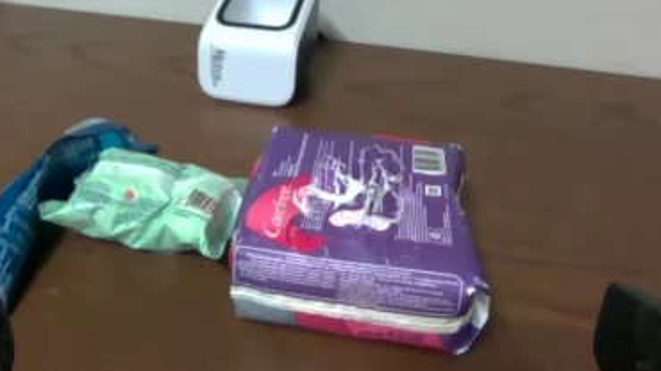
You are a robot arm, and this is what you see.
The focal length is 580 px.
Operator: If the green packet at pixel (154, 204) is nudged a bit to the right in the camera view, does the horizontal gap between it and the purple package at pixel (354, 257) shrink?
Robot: yes
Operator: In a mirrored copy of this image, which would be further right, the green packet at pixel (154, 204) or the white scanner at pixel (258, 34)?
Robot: the green packet
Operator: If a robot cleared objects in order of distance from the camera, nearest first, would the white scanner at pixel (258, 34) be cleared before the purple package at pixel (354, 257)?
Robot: no
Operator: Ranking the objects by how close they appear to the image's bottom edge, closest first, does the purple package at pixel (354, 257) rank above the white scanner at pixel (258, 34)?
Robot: yes
